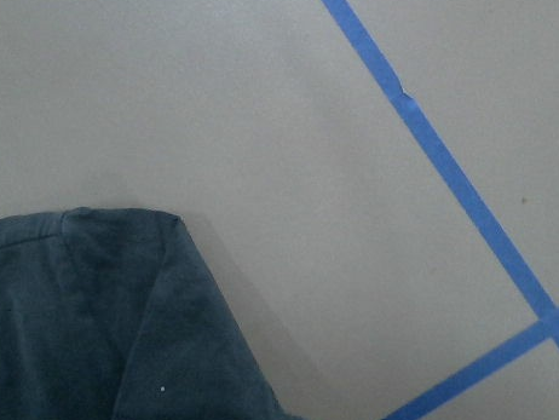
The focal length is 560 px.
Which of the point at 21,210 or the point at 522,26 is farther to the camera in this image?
the point at 21,210

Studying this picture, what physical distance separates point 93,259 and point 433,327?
17.3 cm

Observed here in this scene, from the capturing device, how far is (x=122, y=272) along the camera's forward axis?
0.280m

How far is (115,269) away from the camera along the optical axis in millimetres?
280

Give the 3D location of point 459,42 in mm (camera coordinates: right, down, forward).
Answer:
(88, -82, 275)

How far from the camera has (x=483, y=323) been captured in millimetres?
282

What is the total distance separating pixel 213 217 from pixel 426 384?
13.5 cm

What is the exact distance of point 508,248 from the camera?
27.9cm

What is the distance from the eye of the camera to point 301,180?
28.4 centimetres

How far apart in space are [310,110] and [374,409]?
0.503 feet

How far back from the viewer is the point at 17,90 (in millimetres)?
291

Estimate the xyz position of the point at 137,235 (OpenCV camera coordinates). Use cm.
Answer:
(-7.2, 1.3, 28.3)

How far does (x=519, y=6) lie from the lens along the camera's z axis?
10.74 inches

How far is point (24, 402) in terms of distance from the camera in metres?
0.292

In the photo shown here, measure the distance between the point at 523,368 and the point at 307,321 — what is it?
4.20 inches

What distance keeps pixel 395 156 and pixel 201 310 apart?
0.400ft

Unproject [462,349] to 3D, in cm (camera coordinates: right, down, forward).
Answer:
(9.0, 6.8, 28.3)

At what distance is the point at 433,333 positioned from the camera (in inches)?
11.17
